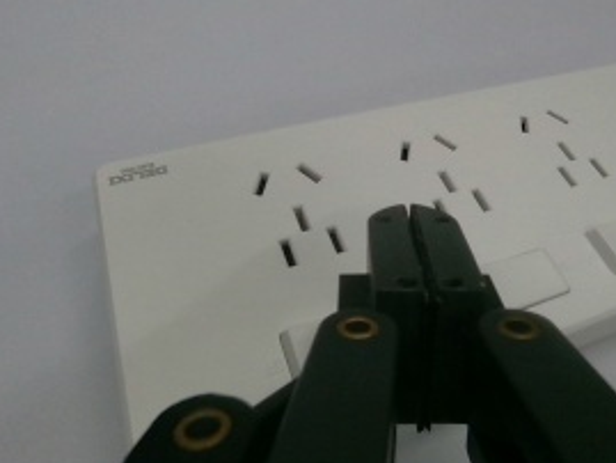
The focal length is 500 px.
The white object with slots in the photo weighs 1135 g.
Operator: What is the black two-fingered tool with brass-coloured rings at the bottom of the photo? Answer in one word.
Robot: Gripper
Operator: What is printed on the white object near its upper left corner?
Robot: Small grey lettering
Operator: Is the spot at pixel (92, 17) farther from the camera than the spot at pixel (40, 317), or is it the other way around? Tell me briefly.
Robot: Probably the spot at pixel (92, 17).
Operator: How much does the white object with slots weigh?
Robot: 1135 g
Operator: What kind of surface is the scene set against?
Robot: The scene is set against a plain, pale grey surface.
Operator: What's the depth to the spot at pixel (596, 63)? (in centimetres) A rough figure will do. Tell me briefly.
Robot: Depth: 22 cm.
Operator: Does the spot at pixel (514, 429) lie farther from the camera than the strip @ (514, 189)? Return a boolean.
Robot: False
